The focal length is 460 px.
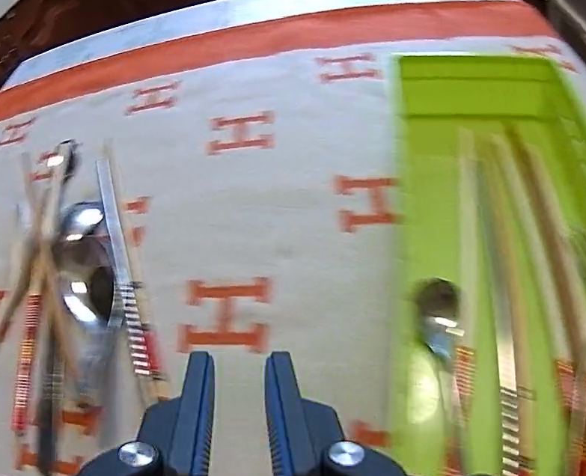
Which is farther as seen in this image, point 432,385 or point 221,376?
point 221,376

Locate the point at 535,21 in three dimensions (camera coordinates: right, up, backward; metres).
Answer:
(0.242, 0.208, -0.364)

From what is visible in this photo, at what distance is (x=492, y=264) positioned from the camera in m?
0.221

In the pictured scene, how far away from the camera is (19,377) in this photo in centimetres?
22.9

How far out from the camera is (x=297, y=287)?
237mm

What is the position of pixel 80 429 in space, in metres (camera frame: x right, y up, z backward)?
(-0.108, -0.100, -0.204)

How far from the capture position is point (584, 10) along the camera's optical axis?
27.98 inches

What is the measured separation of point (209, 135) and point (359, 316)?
0.186 meters

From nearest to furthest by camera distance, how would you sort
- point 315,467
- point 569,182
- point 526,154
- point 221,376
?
point 315,467
point 221,376
point 569,182
point 526,154

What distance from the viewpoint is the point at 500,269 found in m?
0.218

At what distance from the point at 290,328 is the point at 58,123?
0.329 metres

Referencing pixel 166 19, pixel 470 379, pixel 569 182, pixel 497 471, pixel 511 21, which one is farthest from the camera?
pixel 166 19

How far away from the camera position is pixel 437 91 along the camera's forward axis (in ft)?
0.929

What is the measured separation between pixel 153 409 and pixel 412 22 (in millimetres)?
403

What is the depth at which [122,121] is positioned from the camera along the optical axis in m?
0.371

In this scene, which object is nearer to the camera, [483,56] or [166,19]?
[483,56]

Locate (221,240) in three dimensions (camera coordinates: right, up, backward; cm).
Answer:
(-4.2, -0.2, -26.6)

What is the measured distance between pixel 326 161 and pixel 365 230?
0.062 m

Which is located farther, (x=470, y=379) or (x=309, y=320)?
(x=309, y=320)

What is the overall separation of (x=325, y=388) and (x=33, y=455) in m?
0.160

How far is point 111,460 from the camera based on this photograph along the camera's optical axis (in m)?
0.072

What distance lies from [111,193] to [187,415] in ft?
0.836

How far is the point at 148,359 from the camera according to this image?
222 mm
